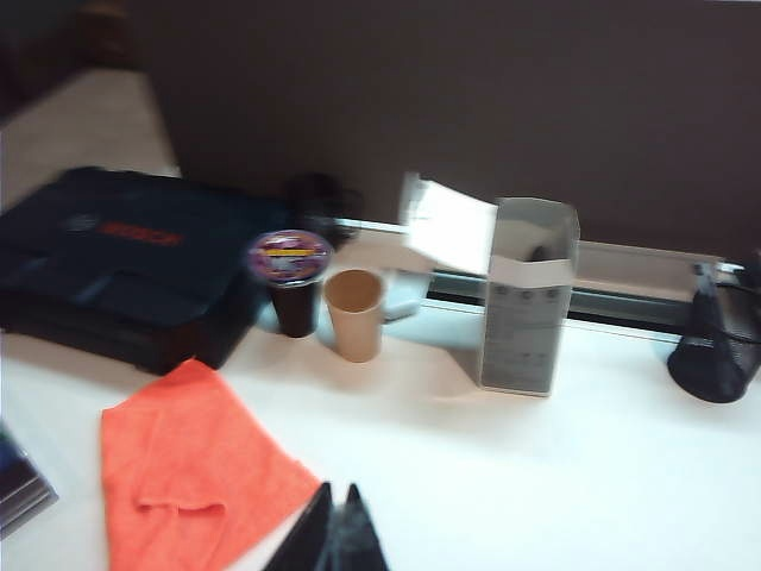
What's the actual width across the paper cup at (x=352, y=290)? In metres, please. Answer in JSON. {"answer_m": 0.057}
